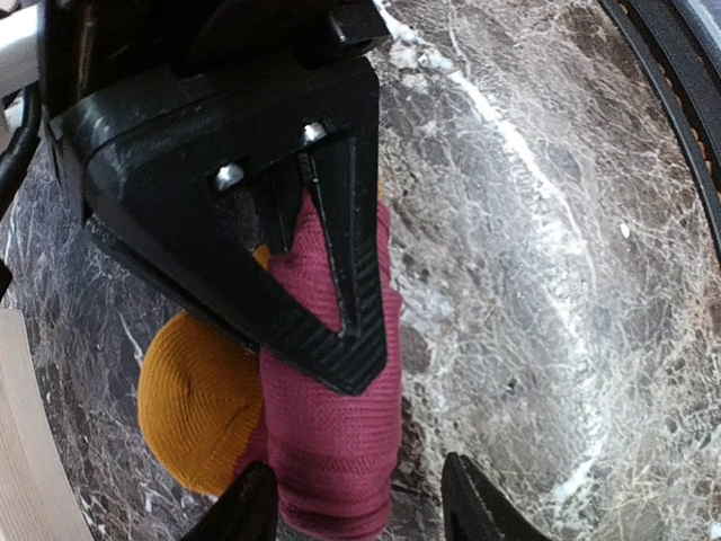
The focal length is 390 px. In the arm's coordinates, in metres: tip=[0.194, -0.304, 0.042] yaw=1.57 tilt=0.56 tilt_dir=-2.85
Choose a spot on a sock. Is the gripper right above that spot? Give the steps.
Sock: at (334, 444)
Where the gripper would land: (360, 476)
Offset right in the picture ≈ -0.006 m
Offset up in the picture ≈ 0.010 m
Picture right, in the arm's axes = (cos(yaw), sin(yaw)) = (cos(1.57), sin(1.57)) = (0.001, 1.000)
Picture up, in the arm's axes = (-sin(yaw), cos(yaw)) = (-1.000, 0.001)
Move = offset right * picture right + offset up * picture up = -0.006 * (0.001, 1.000) + 0.010 * (-1.000, 0.001) = (-0.010, -0.006) m
Goal = tip + move = (0.194, -0.304) + (-0.010, -0.006) = (0.184, -0.310) m
Distance to move = sqrt((-0.010)^2 + (-0.006)^2) = 0.012 m
Lined up (within 0.02 m)? 0.012 < 0.02, so yes
